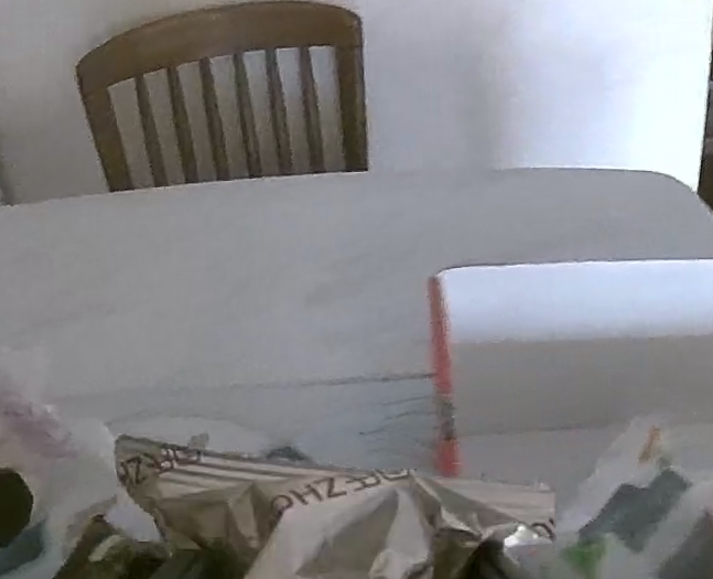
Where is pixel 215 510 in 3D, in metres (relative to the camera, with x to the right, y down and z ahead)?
(-0.022, 0.034, 0.123)

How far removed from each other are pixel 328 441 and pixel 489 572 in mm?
334

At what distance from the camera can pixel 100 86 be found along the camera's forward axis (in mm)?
1141

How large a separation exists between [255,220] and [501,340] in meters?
0.312

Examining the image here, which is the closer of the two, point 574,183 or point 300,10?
point 574,183

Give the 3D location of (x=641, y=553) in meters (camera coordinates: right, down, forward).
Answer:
(0.111, 0.099, 0.292)

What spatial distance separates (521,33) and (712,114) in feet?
5.102

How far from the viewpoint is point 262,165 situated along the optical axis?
1306mm

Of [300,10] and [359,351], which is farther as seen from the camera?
[300,10]

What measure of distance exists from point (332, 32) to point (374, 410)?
0.846 m

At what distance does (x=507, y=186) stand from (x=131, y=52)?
704 millimetres

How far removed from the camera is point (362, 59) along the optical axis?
1.195m

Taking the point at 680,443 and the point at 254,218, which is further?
the point at 254,218

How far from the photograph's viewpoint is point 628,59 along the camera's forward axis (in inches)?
49.18

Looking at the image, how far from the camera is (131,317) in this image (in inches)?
22.07

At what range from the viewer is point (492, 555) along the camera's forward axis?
0.116 meters

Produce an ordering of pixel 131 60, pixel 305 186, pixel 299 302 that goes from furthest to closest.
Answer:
1. pixel 131 60
2. pixel 305 186
3. pixel 299 302

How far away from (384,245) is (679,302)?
0.873 feet

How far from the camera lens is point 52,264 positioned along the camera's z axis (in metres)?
0.633

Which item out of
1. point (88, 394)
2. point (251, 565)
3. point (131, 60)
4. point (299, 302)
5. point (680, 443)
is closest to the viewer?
point (251, 565)

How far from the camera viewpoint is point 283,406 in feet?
1.540

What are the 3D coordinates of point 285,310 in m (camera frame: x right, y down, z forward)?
(-0.047, 0.014, 0.548)

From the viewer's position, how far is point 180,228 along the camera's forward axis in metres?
0.658
